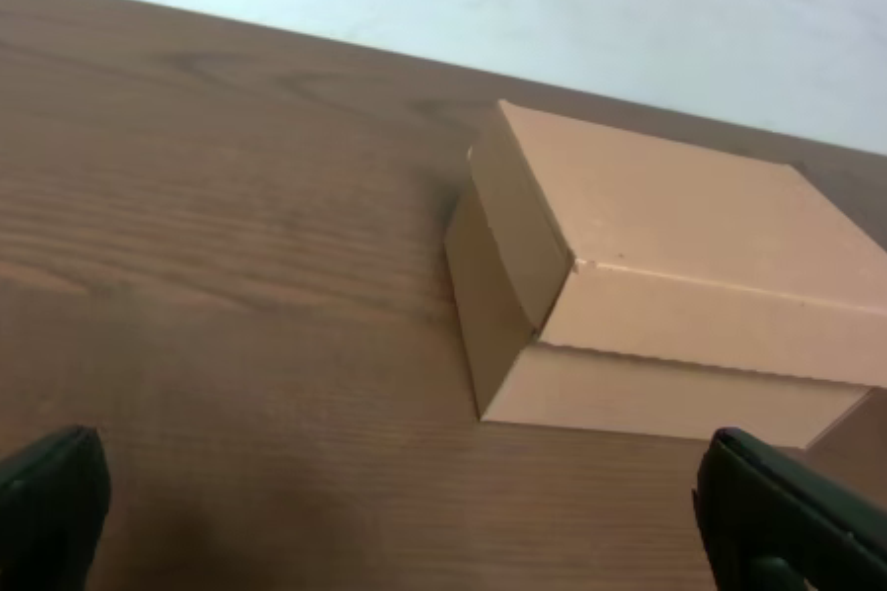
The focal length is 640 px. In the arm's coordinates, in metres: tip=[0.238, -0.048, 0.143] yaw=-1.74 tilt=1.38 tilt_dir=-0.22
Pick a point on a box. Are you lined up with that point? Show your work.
Box: at (684, 305)
Where the gripper would land, going straight down: below the picture
Error right in the picture ≈ 0.137 m
Error up in the picture ≈ 0.133 m
Picture right, in the arm's axes = (cos(yaw), sin(yaw)) = (cos(-1.74), sin(-1.74)) = (-0.168, -0.986)
Picture up, in the arm's axes = (-sin(yaw), cos(yaw)) = (0.986, -0.168)
Move = error right × picture right + error up × picture up = 0.137 × (-0.168, -0.986) + 0.133 × (0.986, -0.168) = (0.108, -0.157) m
New position = tip + move = (0.238, -0.048) + (0.108, -0.157) = (0.346, -0.205) m
Distance to move = √(0.108² + (-0.157)²) = 0.191 m
Lined up (within 0.02 m)? 0.191 ≥ 0.02, so no
